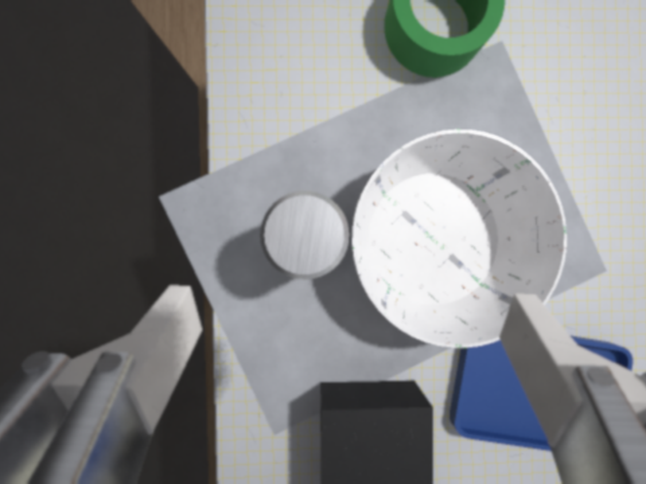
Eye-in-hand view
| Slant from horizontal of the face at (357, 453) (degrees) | 0 |
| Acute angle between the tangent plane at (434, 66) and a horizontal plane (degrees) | 90 |
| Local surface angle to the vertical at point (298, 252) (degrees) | 90 |
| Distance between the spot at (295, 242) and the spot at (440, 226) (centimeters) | 19.0 |
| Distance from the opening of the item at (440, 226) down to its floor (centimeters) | 7.5 |
